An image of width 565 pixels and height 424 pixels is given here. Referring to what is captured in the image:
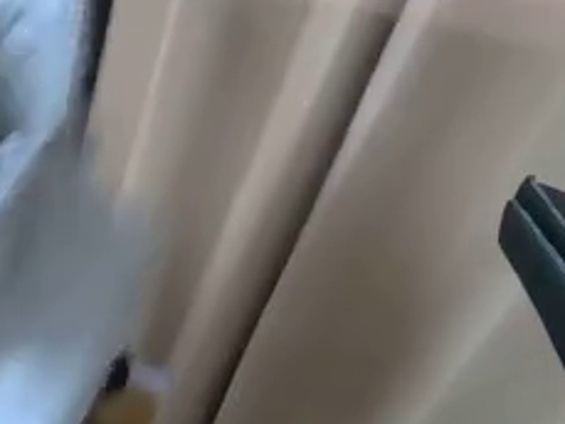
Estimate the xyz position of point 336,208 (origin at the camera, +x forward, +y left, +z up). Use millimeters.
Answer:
(843, -52, 3)

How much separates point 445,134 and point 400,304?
0.18 meters

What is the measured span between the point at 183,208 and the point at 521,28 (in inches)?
16.85

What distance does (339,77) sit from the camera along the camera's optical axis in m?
0.75

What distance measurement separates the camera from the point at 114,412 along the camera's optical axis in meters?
1.14

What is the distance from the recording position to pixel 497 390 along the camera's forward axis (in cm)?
80.6

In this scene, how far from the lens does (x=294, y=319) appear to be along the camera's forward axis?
3.124 ft

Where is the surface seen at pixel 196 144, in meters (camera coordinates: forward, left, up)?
(0.861, 0.094, 0.072)

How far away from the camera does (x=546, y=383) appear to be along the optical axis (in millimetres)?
747

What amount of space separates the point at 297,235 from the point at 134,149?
0.822 feet

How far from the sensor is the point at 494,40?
64.7 centimetres

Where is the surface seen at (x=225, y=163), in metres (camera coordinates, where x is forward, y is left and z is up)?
(0.849, 0.061, 0.050)

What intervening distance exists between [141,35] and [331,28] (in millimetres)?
275

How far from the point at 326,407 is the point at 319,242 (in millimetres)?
200

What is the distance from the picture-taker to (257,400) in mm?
1053

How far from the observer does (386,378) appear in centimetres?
88.1

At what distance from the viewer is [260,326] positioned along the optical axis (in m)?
0.99

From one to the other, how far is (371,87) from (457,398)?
1.103ft
